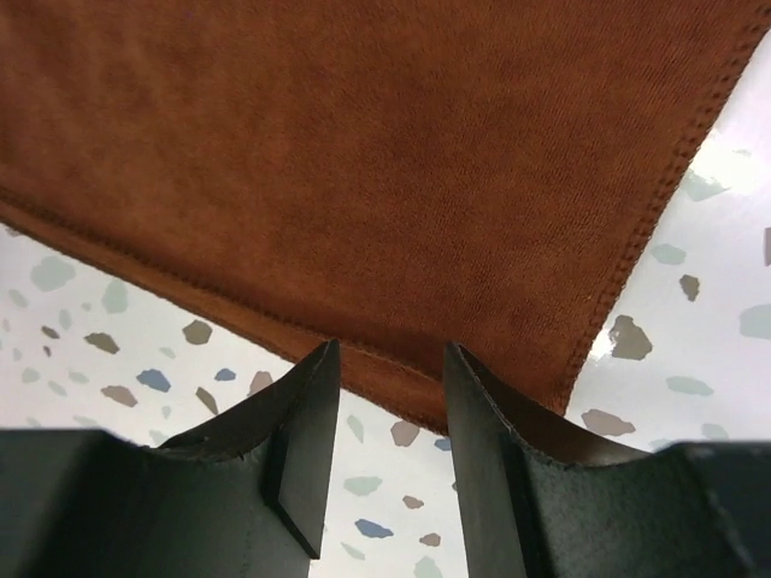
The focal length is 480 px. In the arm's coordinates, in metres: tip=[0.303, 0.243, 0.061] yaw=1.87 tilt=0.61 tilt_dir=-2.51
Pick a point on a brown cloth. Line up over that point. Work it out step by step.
Brown cloth: at (394, 177)
Going straight down, the gripper lands at: (414, 311)
Error right in the picture ≈ -0.006 m
Error up in the picture ≈ 0.051 m
Picture right, in the arm's axes = (cos(yaw), sin(yaw)) = (cos(1.87), sin(1.87)) = (-0.295, 0.956)
Picture up, in the arm's axes = (-sin(yaw), cos(yaw)) = (-0.956, -0.295)
Move = error right * picture right + error up * picture up = -0.006 * (-0.295, 0.956) + 0.051 * (-0.956, -0.295) = (-0.047, -0.021) m
Goal = tip + move = (0.303, 0.243) + (-0.047, -0.021) = (0.256, 0.222) m
Distance to move = sqrt((-0.047)^2 + (-0.021)^2) = 0.051 m
Already lined up (within 0.02 m)? 0.051 >= 0.02, so no
